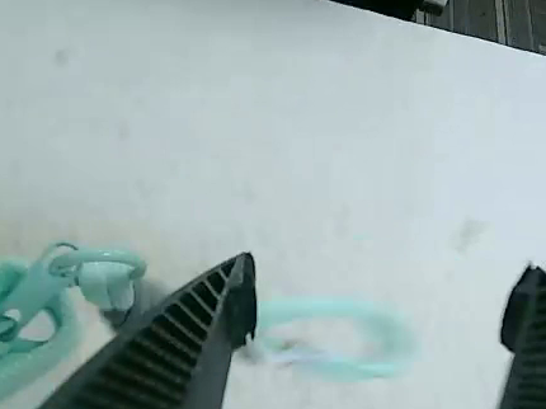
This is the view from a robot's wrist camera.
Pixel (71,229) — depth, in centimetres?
37.5 cm
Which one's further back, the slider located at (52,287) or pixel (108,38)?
pixel (108,38)
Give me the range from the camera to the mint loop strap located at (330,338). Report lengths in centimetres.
38.3 cm
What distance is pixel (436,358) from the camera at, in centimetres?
38.7 cm
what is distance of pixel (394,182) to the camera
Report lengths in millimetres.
433 mm
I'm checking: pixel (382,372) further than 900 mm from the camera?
nope
